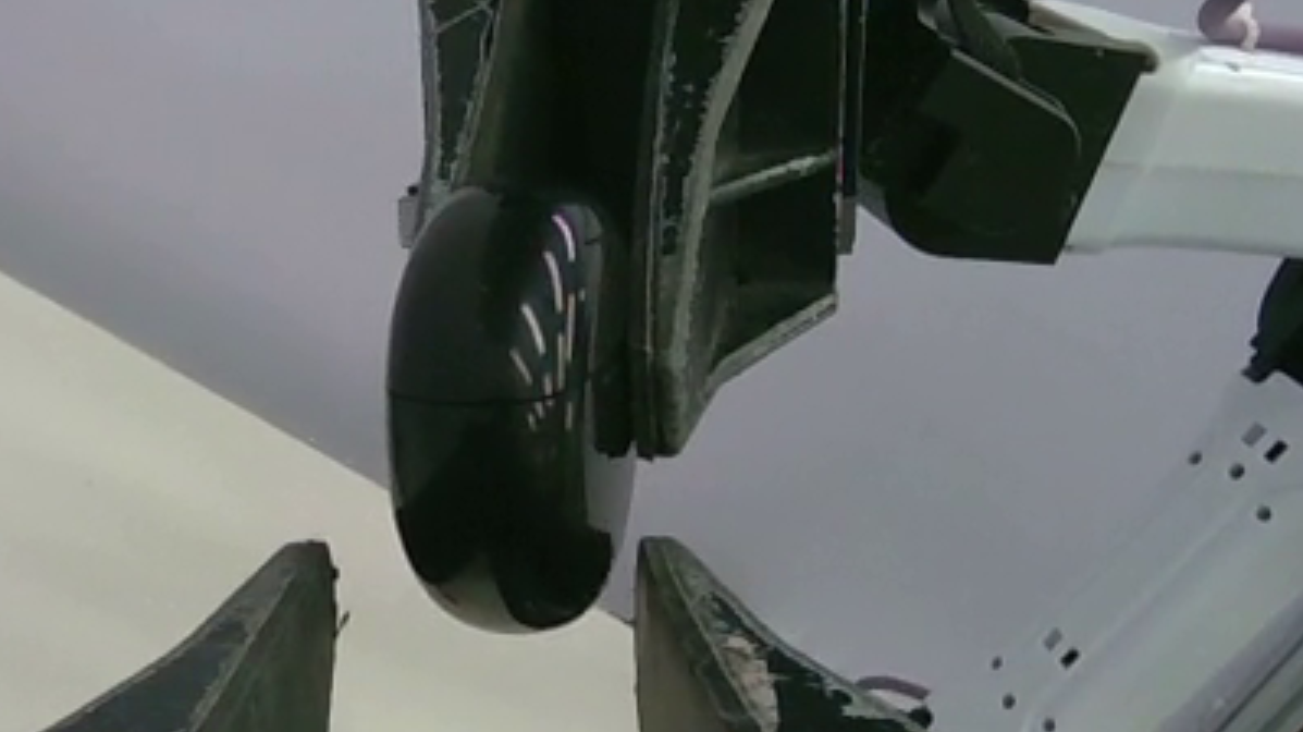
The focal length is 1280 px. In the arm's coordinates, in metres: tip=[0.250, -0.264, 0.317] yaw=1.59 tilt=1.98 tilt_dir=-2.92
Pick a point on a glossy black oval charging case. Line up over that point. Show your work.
Glossy black oval charging case: at (504, 361)
Where the gripper would land: (479, 564)
Gap right in the picture ≈ -0.010 m
Gap up in the picture ≈ -0.013 m, after correcting for the viewing angle (in raw pixels, the point is above the landing spot)
Picture right, in the arm's axes = (cos(yaw), sin(yaw)) = (cos(1.59), sin(1.59)) = (-0.019, 1.000)
Picture up, in the arm's axes = (-sin(yaw), cos(yaw)) = (-1.000, -0.019)
Move = gap right * picture right + gap up * picture up = -0.010 * (-0.019, 1.000) + (-0.013) * (-1.000, -0.019) = (0.013, -0.010) m
Target = tip + move = (0.250, -0.264) + (0.013, -0.010) = (0.263, -0.274) m
Length of the move = sqrt(0.013^2 + (-0.010)^2) = 0.016 m
Already lined up (within 0.02 m)? 0.016 < 0.02, so yes
